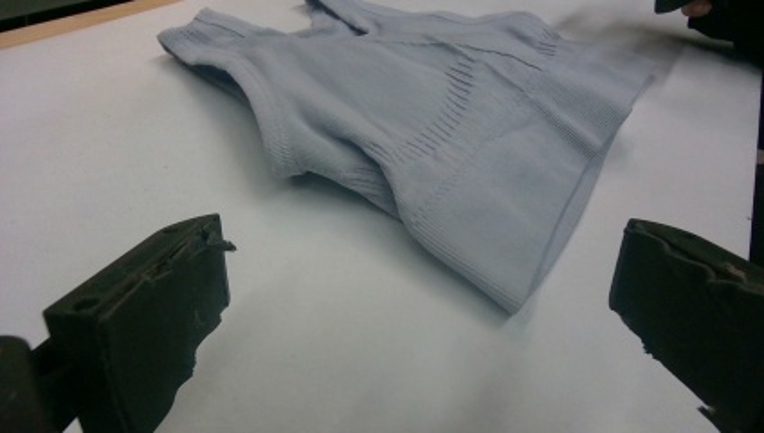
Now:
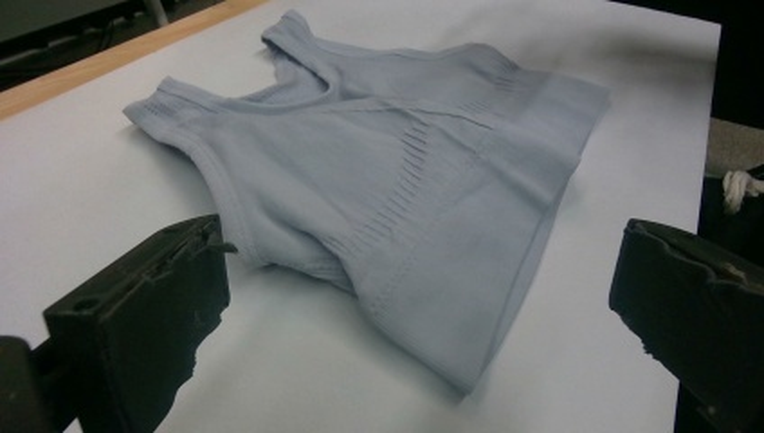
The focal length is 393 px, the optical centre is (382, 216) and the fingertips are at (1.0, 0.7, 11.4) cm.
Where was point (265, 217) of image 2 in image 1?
[304, 123]
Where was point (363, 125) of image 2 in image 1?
[406, 56]
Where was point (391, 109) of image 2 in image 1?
[437, 43]
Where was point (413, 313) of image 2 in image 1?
[457, 227]
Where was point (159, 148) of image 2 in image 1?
[191, 75]
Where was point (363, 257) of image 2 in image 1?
[405, 167]
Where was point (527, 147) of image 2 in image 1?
[577, 90]
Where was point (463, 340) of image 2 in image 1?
[509, 261]
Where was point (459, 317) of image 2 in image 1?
[505, 239]
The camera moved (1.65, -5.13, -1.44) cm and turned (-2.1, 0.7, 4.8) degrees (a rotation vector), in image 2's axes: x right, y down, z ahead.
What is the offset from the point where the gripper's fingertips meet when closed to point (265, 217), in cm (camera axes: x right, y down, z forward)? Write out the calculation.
Same point in image 1: (304, 123)
Lens distortion: small
Without the rotation = (304, 123) rotated by (2.1, -0.7, -4.8) degrees = (290, 115)
Shift in y = 115 - 217 = -102 px
Pixels from centre = 115 - 216 = -101 px
Depth = (focal length × move down - pixels from centre × move ahead) / shift = (393 × (-5.13) - (-101) × (-1.44)) / (-102) = (-2016.09 - 145.44) / (-102) = -2161.53 / (-102) = 21.2 cm
Right of the camera = (x - centre x) × depth / focal length = (265 - 382) × 21.2 / 393 = -6.3 cm
Down from the camera = (y - centre y) × depth / focal length = (217 - 216) × 21.2 / 393 = 0.1 cm
Offset = (right, down, depth) - fingertips = (-6.3, 0.1, 21.2) - (1.0, 0.7, 11.4) = (-7.3, -0.6, 9.8) cm
Between the fingers? no
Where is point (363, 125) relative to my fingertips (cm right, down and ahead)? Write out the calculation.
Same point in image 1: (406, 56)
Lens distortion: small
Without the rotation = (406, 56) rotated by (2.1, -0.7, -4.8) degrees = (387, 38)
Shift in y = 38 - 125 = -87 px
Pixels from centre = 38 - 216 = -178 px
Depth = (focal length × move down - pixels from centre × move ahead) / shift = (393 × (-5.13) - (-178) × (-1.44)) / (-87) = (-2016.09 - 256.32) / (-87) = -2272.41 / (-87) = 26.1 cm
Right of the camera = (x - centre x) × depth / focal length = (363 - 382) × 26.1 / 393 = -1.3 cm
Down from the camera = (y - centre y) × depth / focal length = (125 - 216) × 26.1 / 393 = -6.0 cm
Offset = (right, down, depth) - fingertips = (-1.3, -6.0, 26.1) - (1.0, 0.7, 11.4) = (-2.3, -6.7, 14.7) cm
Between the fingers? no
